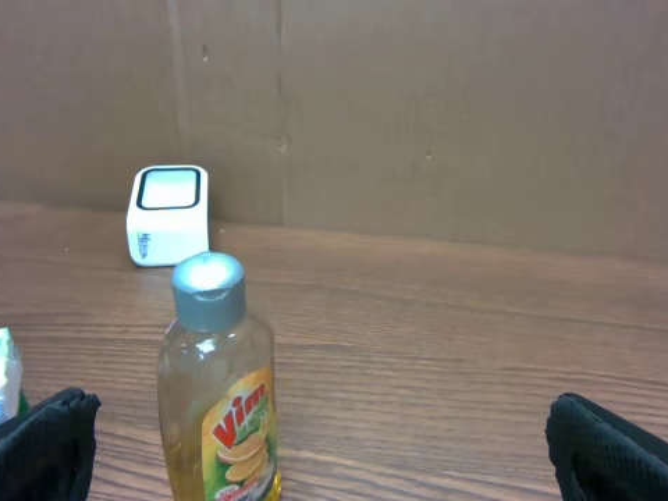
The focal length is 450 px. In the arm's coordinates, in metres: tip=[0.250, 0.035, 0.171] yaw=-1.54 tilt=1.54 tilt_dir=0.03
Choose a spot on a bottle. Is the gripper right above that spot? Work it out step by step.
Bottle: at (215, 363)
Going straight down, the gripper lands: below the image
Gap right in the image ≈ -0.049 m
Gap up in the image ≈ 0.086 m
Image right, in the arm's axes = (cos(yaw), sin(yaw)) = (cos(-1.54), sin(-1.54)) = (0.031, -1.000)
Image up, in the arm's axes = (-sin(yaw), cos(yaw)) = (1.000, 0.031)
Move = gap right * image right + gap up * image up = -0.049 * (0.031, -1.000) + 0.086 * (1.000, 0.031) = (0.084, 0.052) m
Target = tip + move = (0.250, 0.035) + (0.084, 0.052) = (0.334, 0.087) m
Length of the move = sqrt(0.084^2 + 0.052^2) = 0.099 m
Lined up (within 0.02 m)? 0.099 >= 0.02, so no
